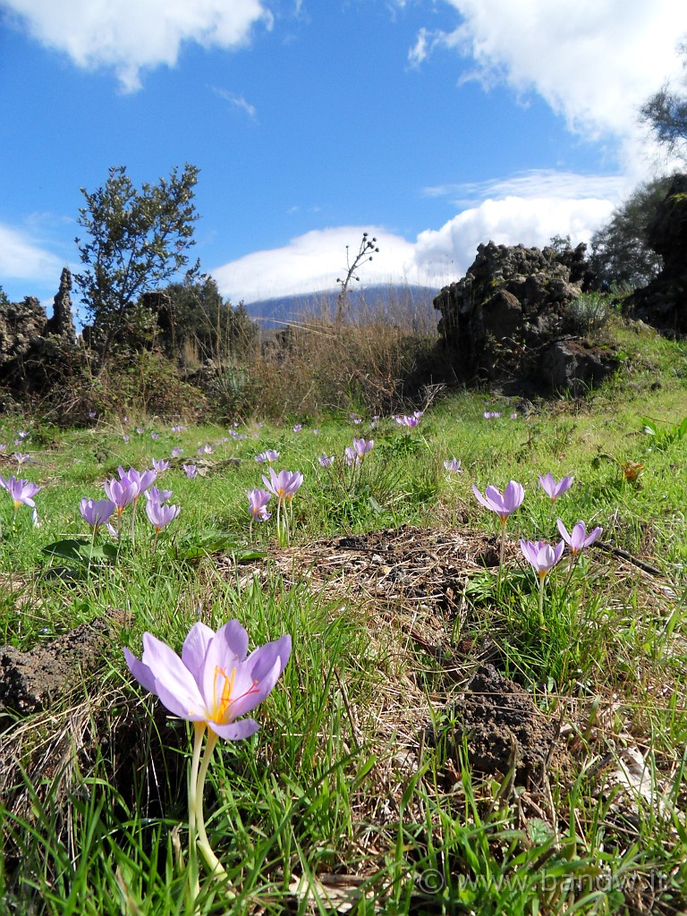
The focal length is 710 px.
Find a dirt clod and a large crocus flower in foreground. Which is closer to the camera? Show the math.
Dirt clod: at (501, 728), depth ≈ 43.6 cm
Large crocus flower in foreground: at (210, 695), depth ≈ 31.8 cm
Compare the depths: 31.8 < 43.6
Answer: large crocus flower in foreground
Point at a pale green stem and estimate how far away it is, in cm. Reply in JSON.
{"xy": [192, 808], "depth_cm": 31.0}
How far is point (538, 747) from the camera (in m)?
0.43
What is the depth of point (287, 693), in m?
0.44
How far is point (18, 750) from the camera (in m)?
0.41
